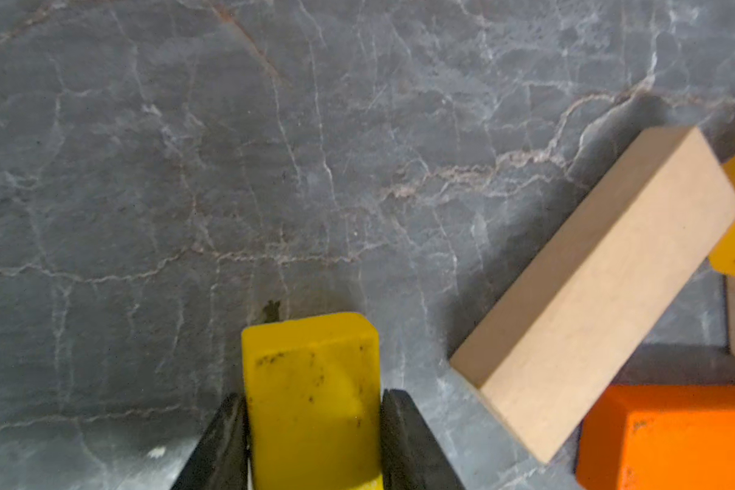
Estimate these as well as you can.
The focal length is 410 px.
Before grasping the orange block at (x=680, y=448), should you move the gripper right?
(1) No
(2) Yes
2
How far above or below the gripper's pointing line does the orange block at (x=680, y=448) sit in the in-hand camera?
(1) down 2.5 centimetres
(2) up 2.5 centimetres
1
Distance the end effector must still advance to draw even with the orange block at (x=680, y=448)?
1.0 centimetres
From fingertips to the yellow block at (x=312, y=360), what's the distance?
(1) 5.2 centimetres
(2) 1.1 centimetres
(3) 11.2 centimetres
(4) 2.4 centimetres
4
